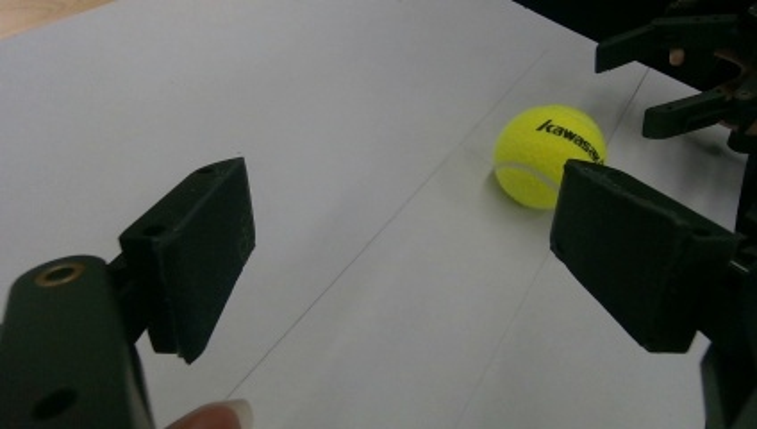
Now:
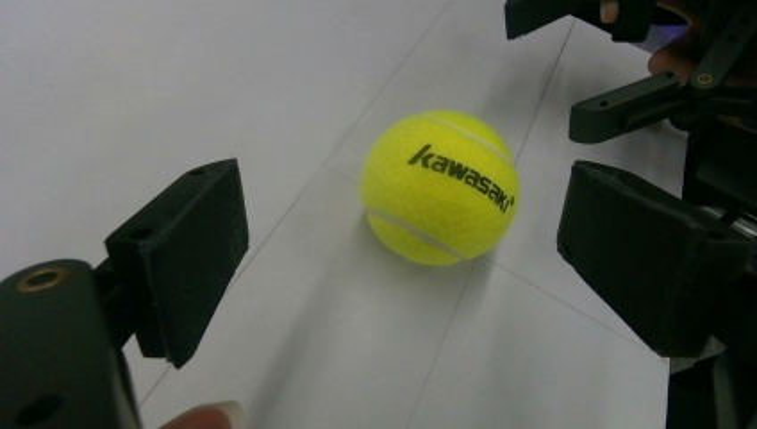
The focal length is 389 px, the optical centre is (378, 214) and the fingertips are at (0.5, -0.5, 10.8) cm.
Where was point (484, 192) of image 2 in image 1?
[586, 150]
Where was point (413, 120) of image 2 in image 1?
[537, 108]
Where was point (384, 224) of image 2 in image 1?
[514, 170]
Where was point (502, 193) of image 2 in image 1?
[597, 154]
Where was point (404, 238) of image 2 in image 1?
[527, 179]
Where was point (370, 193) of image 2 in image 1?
[506, 151]
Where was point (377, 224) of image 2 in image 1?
[507, 173]
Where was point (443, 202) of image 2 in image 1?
[559, 154]
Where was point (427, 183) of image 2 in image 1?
[549, 141]
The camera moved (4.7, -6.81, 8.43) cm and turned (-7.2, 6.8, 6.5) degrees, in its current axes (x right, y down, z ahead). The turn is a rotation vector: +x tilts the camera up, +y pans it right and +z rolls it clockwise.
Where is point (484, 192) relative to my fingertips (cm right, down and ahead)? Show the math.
Match in image 1: (586, 150)
Lens distortion: small
Without the rotation = (586, 150) rotated by (7.2, -6.8, -6.5) degrees = (525, 83)
Parallax in y = 83 - 192 = -109 px
Pixels from centre = 83 - 214 = -131 px
Depth = (focal length * move down - pixels from centre * move ahead) / parallax = (389 * (-6.81) - (-131) * 8.43) / (-109) = (-2649.09 - (-1104.33)) / (-109) = -1544.76 / (-109) = 14.2 cm
Right of the camera = (x - centre x) * depth / focal length = (484 - 378) * 14.2 / 389 = 3.9 cm
Down from the camera = (y - centre y) * depth / focal length = (192 - 214) * 14.2 / 389 = -0.8 cm
From the fingertips = (right, down, depth) - fingertips = (3.9, -0.8, 14.2) - (0.5, -0.5, 10.8) = (3.4, -0.3, 3.4) cm
If I closed now, would that point be between the fingertips? no
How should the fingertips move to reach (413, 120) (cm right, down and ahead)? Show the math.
Match in image 1: (537, 108)
Lens distortion: small
Without the rotation = (537, 108) rotated by (7.2, -6.8, -6.5) degrees = (476, 44)
Parallax in y = 44 - 120 = -76 px
Pixels from centre = 44 - 214 = -170 px
Depth = (focal length * move down - pixels from centre * move ahead) / parallax = (389 * (-6.81) - (-170) * 8.43) / (-76) = (-2649.09 - (-1433.1)) / (-76) = -1215.99 / (-76) = 16.0 cm
Right of the camera = (x - centre x) * depth / focal length = (413 - 378) * 16.0 / 389 = 1.4 cm
Down from the camera = (y - centre y) * depth / focal length = (120 - 214) * 16.0 / 389 = -3.9 cm
From the fingertips = (right, down, depth) - fingertips = (1.4, -3.9, 16.0) - (0.5, -0.5, 10.8) = (0.9, -3.4, 5.2) cm
If I closed now, would that point be between the fingertips? no
